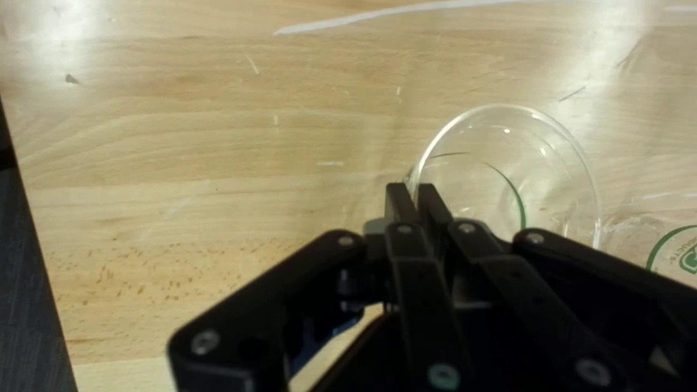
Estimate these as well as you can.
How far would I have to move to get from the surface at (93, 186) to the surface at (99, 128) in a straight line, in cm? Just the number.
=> 4.0
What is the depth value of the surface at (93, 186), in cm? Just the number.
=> 27.6
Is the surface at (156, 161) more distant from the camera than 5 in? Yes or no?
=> yes
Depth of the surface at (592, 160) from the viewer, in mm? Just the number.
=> 290
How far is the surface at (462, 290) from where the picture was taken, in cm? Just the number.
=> 11.2
